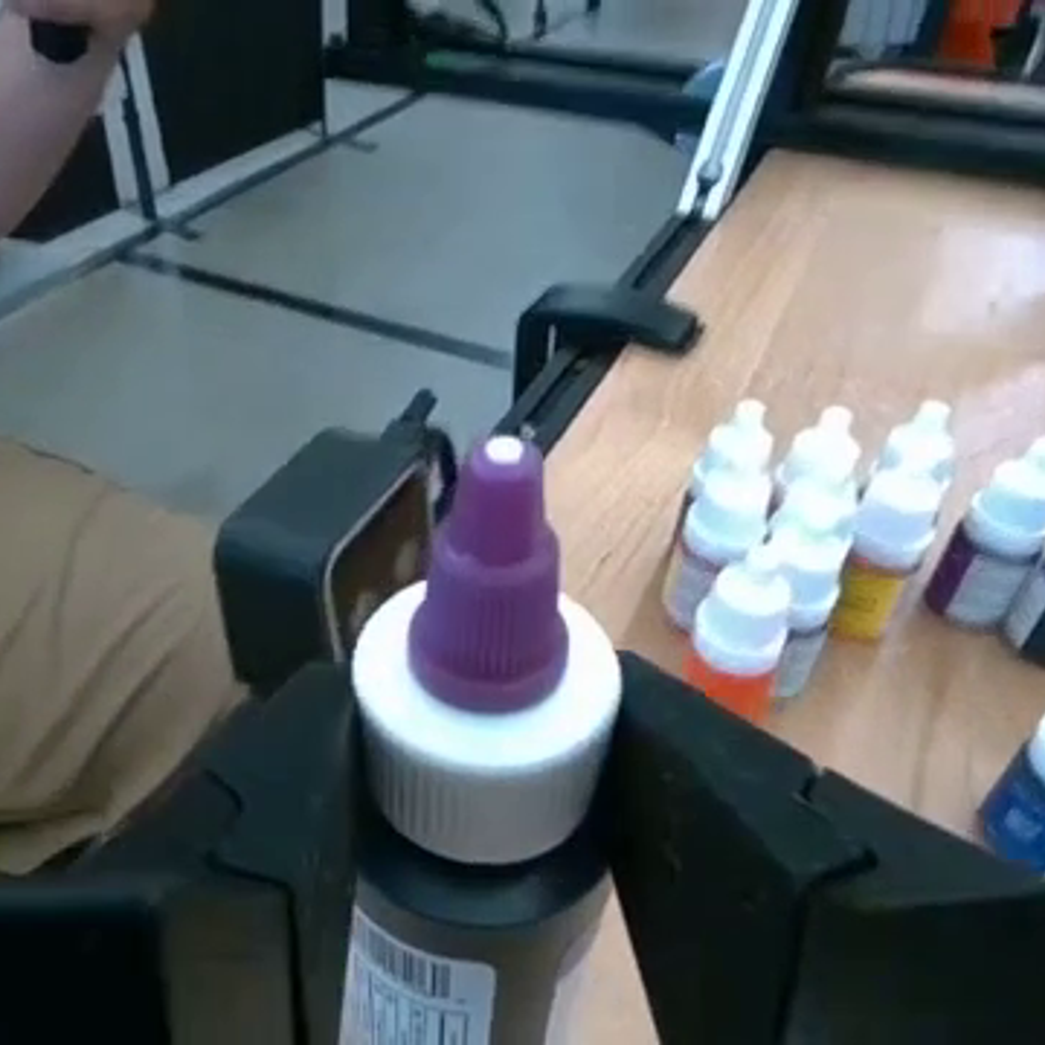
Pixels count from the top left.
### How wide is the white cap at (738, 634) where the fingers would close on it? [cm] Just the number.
1.5

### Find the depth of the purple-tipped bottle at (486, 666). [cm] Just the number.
8.7

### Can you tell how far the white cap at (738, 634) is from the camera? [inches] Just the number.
7.2

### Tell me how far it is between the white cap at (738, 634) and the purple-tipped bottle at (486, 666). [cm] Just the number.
11.4

